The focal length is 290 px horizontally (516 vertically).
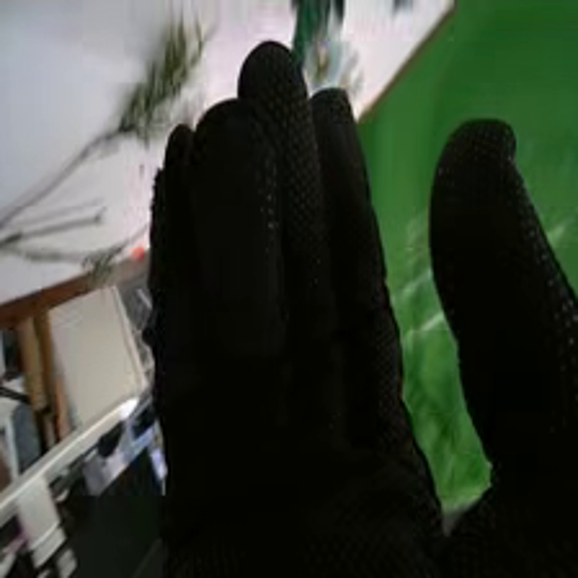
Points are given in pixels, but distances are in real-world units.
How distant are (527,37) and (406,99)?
0.41 metres

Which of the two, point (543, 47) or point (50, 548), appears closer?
point (50, 548)

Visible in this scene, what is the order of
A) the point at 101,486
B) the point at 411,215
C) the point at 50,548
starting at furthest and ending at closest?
the point at 411,215 > the point at 101,486 > the point at 50,548

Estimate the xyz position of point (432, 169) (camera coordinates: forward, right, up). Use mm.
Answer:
(1236, 598, 282)

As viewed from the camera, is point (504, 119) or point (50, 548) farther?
point (504, 119)

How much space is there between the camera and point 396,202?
1.31m

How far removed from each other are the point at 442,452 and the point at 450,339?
31.1 cm

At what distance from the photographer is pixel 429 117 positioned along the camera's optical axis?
1218 mm

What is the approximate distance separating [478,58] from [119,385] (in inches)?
89.51

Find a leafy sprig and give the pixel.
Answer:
[161,81]

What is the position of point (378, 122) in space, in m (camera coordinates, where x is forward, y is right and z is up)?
(1.299, 0.385, 0.413)

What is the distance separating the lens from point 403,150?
4.173 feet

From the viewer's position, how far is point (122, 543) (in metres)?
0.81

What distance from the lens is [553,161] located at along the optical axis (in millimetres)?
1046

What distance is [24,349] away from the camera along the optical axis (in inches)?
24.66

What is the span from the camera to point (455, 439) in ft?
4.32

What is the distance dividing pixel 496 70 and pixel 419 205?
38.3 cm

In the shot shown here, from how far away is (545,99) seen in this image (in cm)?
103.1
